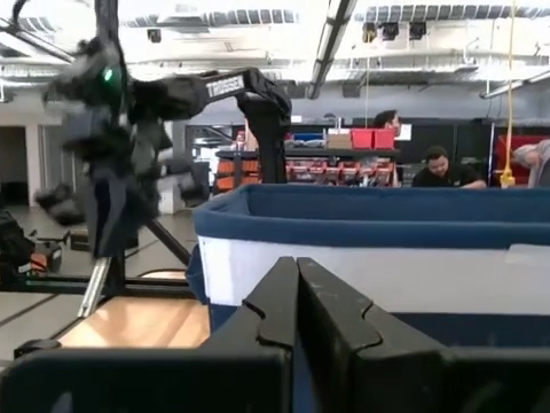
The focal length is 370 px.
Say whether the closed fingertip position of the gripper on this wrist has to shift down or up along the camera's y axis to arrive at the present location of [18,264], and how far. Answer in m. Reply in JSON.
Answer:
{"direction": "down", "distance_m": 0.109}

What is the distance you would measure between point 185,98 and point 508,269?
406 mm

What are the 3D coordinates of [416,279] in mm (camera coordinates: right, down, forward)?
(55, 28, 147)

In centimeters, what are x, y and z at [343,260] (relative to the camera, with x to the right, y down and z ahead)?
(2.6, 2.1, 14.6)

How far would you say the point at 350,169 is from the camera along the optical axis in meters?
2.325

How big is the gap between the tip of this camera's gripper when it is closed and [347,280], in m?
0.046

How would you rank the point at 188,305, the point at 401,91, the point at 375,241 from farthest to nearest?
the point at 401,91 > the point at 188,305 > the point at 375,241

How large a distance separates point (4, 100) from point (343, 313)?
18.233 ft

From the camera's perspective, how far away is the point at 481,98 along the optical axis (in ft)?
13.771

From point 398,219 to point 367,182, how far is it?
1922mm

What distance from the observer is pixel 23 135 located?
431.3 centimetres

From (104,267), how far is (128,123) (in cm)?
45.1

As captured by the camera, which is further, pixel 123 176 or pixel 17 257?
pixel 17 257

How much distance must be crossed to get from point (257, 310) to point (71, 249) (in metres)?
4.163

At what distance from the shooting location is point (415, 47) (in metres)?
3.822

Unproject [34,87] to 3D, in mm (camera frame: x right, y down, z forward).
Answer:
(-2920, -1441, 4332)

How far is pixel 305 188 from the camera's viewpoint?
40.0cm

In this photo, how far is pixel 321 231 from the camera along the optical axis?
14.4 cm

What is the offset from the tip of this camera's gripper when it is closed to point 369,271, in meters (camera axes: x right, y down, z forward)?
(0.032, 0.006, 0.037)

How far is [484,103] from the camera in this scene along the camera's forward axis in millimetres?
4191

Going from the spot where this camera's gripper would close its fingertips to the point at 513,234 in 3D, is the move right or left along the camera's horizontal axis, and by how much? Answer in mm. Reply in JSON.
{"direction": "right", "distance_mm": 85}

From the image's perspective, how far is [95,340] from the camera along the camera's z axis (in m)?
0.575

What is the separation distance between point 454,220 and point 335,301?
386 millimetres

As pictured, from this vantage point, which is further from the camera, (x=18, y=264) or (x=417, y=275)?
(x=18, y=264)

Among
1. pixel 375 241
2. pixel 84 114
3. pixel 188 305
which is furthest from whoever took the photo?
pixel 188 305

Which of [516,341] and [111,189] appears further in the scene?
[111,189]

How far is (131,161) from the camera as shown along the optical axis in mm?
366
